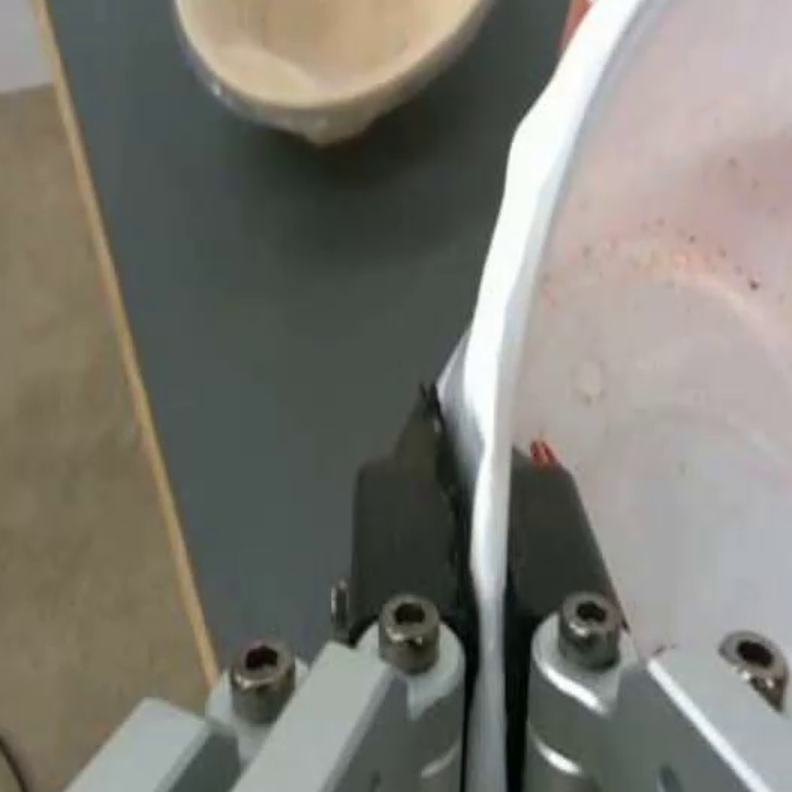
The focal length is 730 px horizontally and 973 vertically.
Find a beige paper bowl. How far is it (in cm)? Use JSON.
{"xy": [322, 9], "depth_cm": 39.3}
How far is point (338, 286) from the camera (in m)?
0.36
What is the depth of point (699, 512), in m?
0.19
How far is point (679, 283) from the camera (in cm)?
19.2
